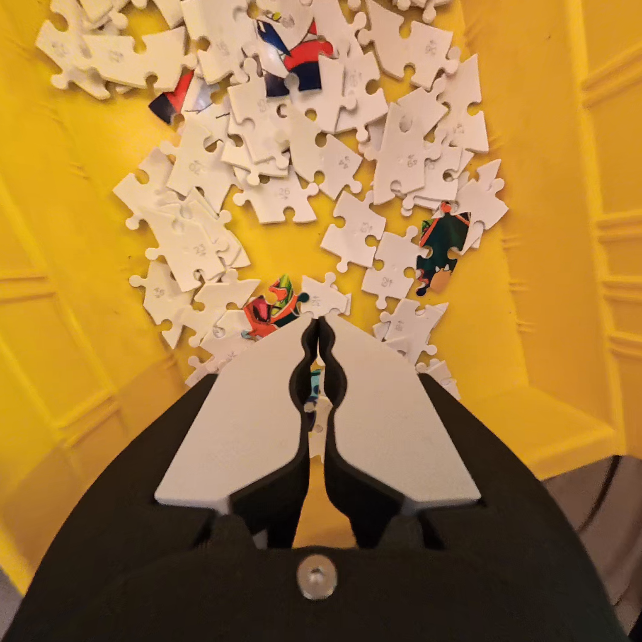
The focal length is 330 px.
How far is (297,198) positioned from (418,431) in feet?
0.41

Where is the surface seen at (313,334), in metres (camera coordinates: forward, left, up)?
(0.116, 0.003, -0.005)

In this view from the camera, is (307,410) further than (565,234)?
Yes

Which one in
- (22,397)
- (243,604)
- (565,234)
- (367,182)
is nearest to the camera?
(243,604)

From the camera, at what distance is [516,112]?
0.485ft

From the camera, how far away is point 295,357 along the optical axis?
100mm

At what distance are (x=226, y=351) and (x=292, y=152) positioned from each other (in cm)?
9.8

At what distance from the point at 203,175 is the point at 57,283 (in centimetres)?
7.5

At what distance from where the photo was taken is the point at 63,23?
14.6cm

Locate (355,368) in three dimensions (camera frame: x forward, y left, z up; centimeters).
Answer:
(9.6, -1.0, -1.4)

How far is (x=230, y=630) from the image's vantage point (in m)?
0.04

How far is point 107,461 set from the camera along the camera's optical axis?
0.367 ft

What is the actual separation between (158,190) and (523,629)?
0.18 metres

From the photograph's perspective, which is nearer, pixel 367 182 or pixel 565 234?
pixel 565 234

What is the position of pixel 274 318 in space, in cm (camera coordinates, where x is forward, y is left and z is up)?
(16.8, 2.3, 0.0)

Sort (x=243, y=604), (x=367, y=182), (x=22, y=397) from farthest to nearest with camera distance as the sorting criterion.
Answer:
(x=367, y=182) → (x=22, y=397) → (x=243, y=604)

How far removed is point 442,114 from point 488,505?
0.16 m

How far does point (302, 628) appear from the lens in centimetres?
4.1

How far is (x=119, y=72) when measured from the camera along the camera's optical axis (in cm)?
14.5

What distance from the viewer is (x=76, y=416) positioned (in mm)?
105

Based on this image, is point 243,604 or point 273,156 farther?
point 273,156

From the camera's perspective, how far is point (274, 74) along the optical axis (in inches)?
5.86

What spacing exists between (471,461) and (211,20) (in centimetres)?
18.5
